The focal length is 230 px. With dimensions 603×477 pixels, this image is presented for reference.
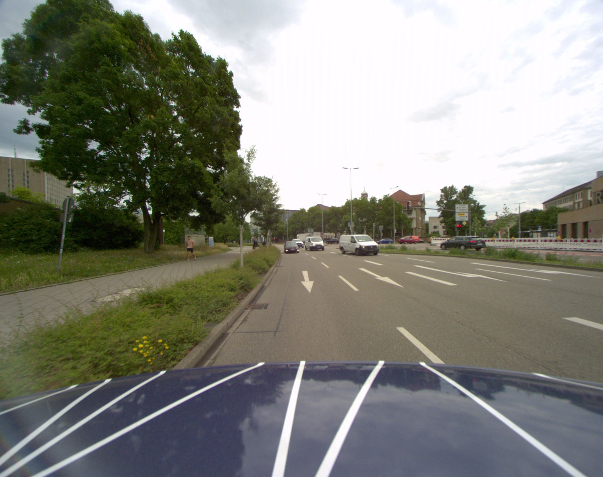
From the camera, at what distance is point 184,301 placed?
186 inches

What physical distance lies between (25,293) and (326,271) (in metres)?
10.8

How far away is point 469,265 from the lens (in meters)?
12.2

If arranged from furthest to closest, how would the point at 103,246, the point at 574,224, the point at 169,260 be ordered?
1. the point at 574,224
2. the point at 103,246
3. the point at 169,260

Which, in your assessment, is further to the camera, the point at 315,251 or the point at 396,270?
the point at 315,251

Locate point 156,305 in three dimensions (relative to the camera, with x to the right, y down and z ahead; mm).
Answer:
(-2776, 1274, 4464)

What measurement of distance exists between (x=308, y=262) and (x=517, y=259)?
12498 millimetres

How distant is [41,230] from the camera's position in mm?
18221

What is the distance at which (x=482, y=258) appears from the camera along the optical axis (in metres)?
14.1

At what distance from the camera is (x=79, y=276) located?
9226 millimetres

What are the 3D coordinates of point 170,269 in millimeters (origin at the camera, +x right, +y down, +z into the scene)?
(-7085, 1686, 12659)

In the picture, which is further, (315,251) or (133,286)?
(315,251)

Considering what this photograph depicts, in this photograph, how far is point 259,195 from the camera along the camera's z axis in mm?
8526

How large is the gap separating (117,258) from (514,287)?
21009 mm

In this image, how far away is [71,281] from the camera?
8601 millimetres

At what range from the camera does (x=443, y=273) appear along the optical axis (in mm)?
9939

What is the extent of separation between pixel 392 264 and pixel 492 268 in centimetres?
464

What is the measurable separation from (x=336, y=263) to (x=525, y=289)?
1017 cm

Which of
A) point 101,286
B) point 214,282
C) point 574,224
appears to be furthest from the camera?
point 574,224

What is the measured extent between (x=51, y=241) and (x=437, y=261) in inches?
1117

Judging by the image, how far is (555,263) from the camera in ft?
36.0

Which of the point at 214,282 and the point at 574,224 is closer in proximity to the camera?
the point at 214,282

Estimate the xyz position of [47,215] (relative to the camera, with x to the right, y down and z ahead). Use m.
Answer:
(-20.01, -1.78, 18.58)
